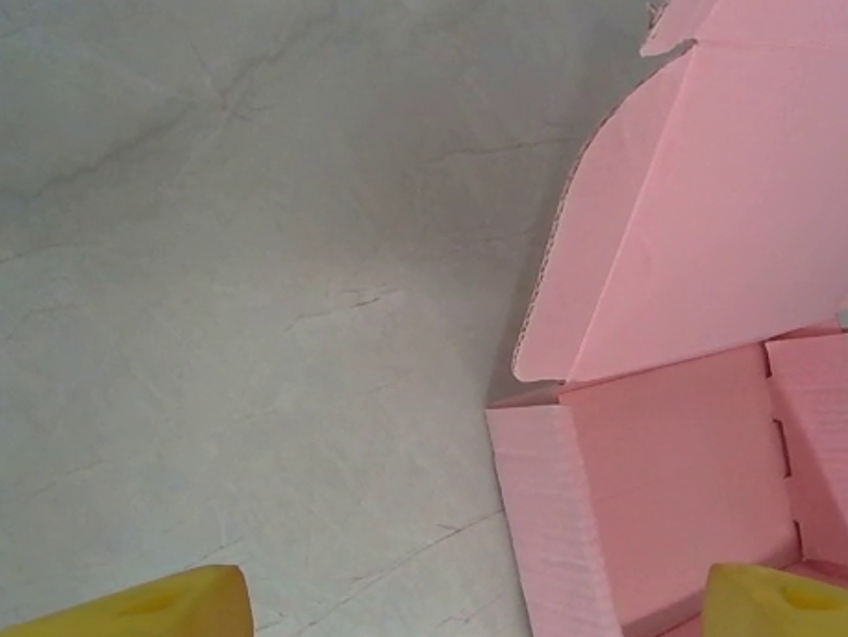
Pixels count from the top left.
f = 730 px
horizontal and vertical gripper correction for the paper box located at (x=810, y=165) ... right by 100 mm / up by 23 mm
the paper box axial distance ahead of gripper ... 144 mm
